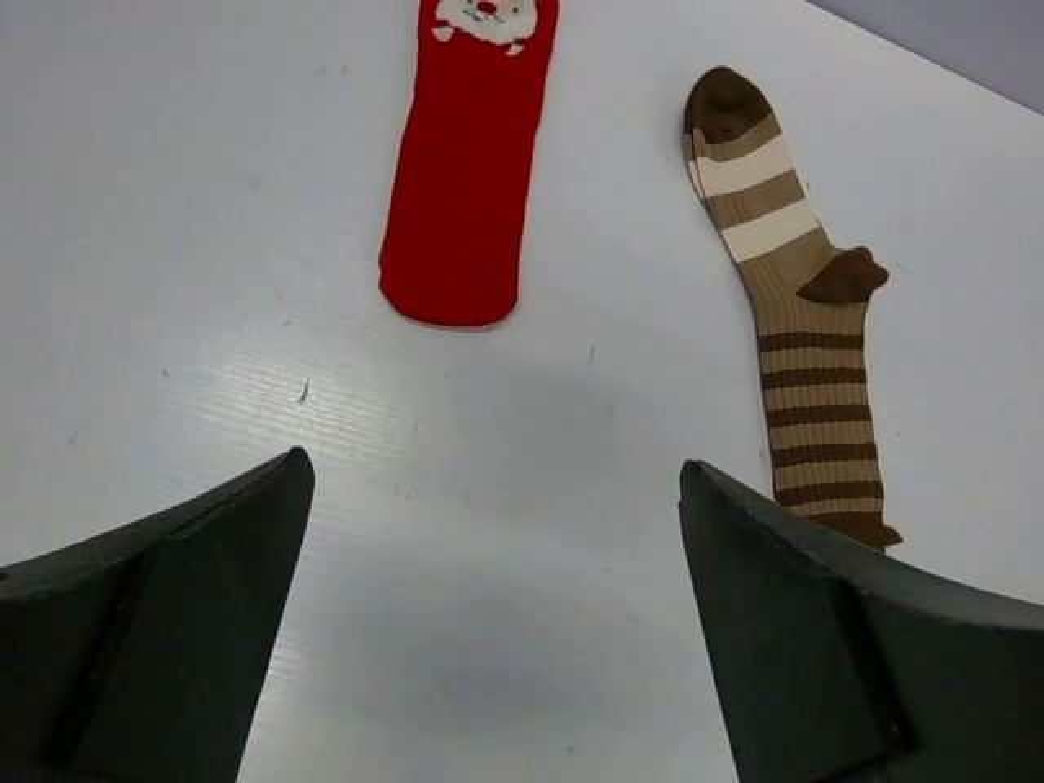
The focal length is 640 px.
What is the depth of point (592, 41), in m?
0.420
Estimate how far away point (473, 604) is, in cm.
34.7
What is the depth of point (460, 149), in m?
0.379
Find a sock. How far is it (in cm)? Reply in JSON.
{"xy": [451, 245], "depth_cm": 36.9}
